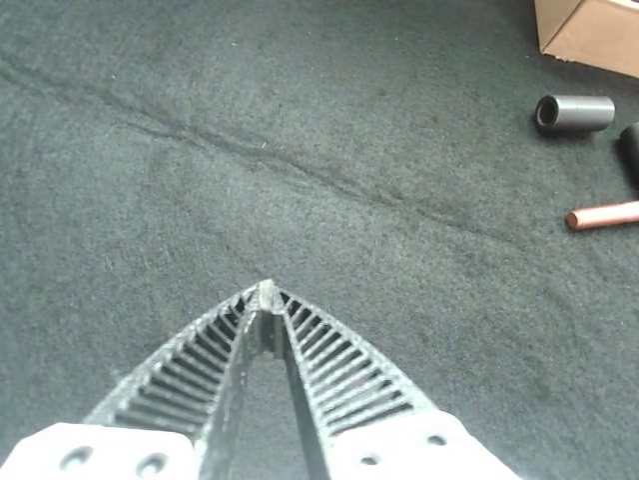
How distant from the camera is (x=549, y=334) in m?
0.183

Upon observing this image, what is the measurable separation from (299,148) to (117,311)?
95mm

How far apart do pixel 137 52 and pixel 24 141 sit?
6.0cm

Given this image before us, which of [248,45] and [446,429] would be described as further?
[248,45]

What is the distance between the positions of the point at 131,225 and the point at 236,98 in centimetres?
7.1

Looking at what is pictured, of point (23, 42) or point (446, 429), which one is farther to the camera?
point (23, 42)

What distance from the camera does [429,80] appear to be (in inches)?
8.78

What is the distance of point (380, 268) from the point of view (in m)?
0.180

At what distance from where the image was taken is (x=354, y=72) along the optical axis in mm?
216

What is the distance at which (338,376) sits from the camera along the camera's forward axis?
94 millimetres

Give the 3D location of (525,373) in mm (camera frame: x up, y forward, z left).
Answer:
(-54, 175, -83)

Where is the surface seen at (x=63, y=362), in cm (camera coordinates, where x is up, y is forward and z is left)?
(-4.2, 14.6, 7.8)

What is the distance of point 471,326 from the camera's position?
178mm

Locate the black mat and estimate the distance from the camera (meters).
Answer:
(300, 120), 0.199 meters

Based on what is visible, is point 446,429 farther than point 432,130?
No

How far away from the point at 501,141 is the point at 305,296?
0.408 feet

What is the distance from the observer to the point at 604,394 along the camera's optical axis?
178 mm

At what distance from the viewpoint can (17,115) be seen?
174 mm
